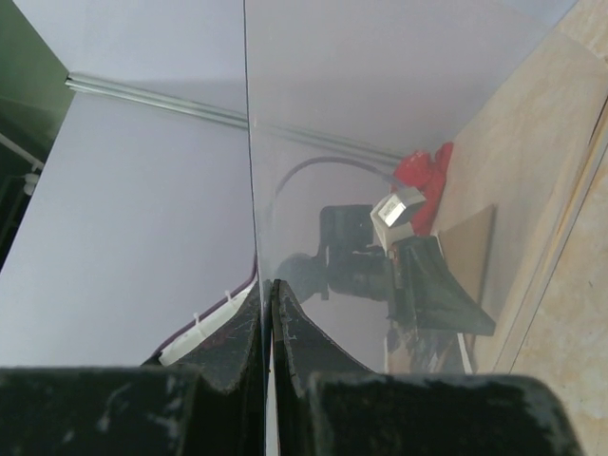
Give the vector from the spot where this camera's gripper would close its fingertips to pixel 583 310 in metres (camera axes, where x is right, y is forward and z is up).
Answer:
(0.236, 0.189, -0.044)

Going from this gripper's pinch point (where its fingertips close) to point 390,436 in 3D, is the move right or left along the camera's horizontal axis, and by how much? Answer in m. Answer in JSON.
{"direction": "right", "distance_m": 0.018}

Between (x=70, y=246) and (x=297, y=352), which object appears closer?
(x=297, y=352)

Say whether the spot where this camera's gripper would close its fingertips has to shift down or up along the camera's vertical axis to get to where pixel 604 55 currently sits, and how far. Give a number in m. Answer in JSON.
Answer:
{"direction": "up", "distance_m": 0.186}

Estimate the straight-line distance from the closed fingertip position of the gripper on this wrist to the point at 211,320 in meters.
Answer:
0.424

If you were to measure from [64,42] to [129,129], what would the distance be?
0.232 meters

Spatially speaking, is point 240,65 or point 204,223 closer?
point 240,65

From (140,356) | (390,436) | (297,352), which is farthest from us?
(140,356)

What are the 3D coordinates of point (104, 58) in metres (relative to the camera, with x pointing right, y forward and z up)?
(-0.451, 0.905, 0.384)

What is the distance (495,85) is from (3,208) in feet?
9.052

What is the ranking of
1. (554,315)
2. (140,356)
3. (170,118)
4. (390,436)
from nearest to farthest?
(390,436), (554,315), (140,356), (170,118)

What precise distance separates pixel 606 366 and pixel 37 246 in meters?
1.057

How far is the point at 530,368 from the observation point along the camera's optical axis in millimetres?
383

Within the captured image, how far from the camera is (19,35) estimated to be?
4.793 ft

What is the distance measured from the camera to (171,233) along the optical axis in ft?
3.166

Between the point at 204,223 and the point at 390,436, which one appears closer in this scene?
the point at 390,436

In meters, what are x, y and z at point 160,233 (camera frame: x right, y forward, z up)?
(-0.344, 0.963, -0.012)

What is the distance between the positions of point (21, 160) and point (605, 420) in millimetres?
2852

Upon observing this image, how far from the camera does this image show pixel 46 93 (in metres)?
1.780

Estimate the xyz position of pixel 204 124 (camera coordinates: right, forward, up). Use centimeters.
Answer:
(-25.4, 103.6, 26.2)

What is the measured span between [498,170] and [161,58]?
2.582 ft

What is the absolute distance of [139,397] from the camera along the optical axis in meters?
0.031

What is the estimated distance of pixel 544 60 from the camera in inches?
11.45

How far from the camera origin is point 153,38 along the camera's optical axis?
0.805 m

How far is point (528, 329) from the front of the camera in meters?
0.402

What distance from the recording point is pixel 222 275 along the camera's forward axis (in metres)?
0.951

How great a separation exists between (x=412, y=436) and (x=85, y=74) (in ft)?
3.847
